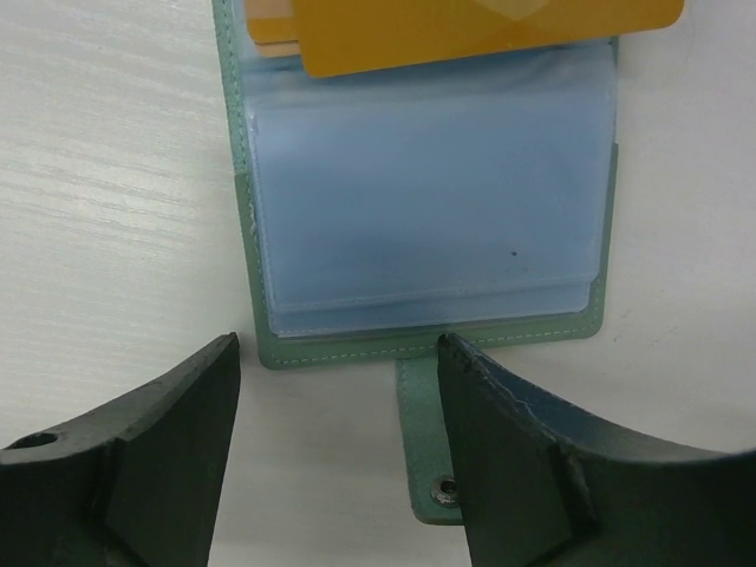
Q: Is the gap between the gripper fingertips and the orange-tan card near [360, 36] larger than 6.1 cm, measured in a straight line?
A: yes
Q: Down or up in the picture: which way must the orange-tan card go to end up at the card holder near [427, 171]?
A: down
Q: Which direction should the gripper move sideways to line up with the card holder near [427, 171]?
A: right
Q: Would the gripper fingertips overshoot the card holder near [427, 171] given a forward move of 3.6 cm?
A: yes
